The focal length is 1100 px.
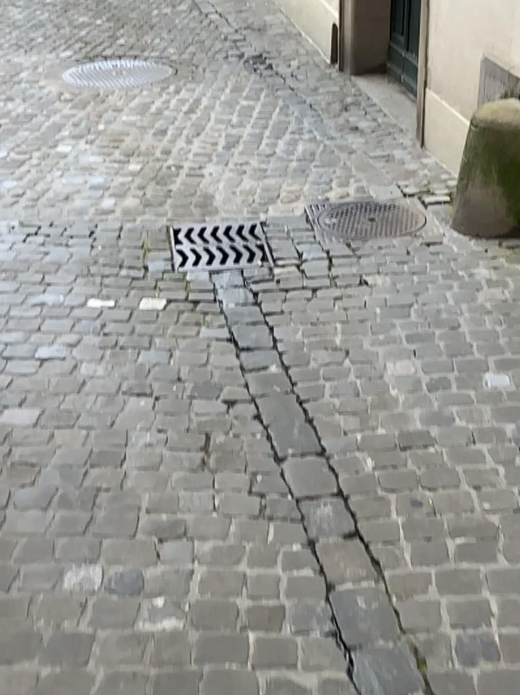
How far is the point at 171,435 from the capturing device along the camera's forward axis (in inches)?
118

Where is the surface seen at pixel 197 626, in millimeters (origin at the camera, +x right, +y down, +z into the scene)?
(-125, 564, 2291)

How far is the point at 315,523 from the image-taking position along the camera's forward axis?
2.63 meters

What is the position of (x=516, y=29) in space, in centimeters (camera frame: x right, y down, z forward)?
(103, -127, 427)

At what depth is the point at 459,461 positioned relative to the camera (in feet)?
9.25

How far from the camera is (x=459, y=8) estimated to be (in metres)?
4.77

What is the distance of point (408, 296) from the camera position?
3802 millimetres

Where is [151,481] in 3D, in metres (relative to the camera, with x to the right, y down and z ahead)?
(-0.27, 0.33, 2.79)

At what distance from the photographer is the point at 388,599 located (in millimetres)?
2358

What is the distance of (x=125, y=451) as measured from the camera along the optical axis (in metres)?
2.93

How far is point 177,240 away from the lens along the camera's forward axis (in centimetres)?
441

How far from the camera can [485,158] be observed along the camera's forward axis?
421 cm
